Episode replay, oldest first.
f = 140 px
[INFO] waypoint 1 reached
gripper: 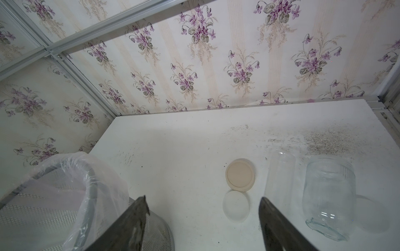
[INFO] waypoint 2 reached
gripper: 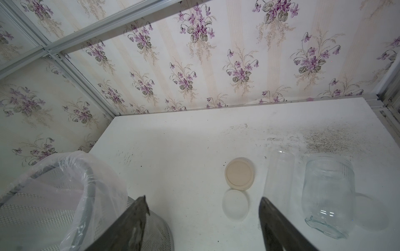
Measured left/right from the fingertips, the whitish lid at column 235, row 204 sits 3.4 inches to the right.
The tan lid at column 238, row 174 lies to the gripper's right.
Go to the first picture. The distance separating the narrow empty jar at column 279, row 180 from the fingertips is 13.9 inches.
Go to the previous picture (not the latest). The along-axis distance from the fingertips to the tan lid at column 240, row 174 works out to 9.4 inches.
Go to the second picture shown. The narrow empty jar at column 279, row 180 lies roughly 13.8 inches from the fingertips.
